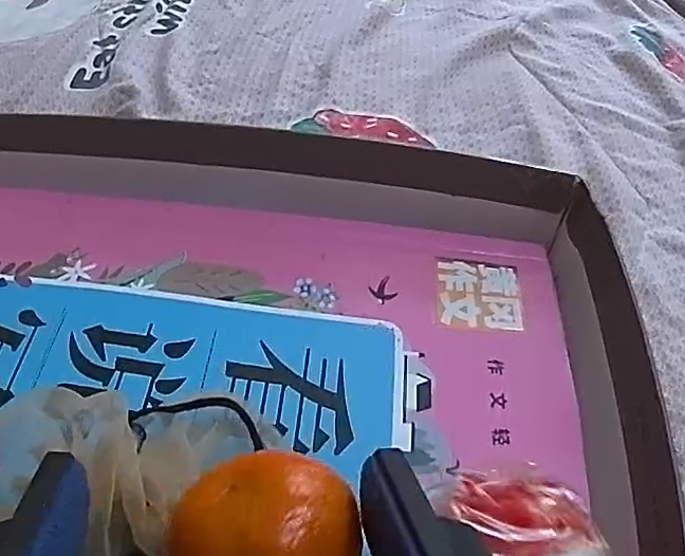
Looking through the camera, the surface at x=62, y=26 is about 34.0 cm away.
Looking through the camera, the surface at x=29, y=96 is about 28.8 cm away.
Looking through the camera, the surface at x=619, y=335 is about 19.3 cm away.
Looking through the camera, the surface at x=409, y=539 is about 9.2 cm away.
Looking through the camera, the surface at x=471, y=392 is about 19.6 cm away.
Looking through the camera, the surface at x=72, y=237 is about 22.4 cm away.
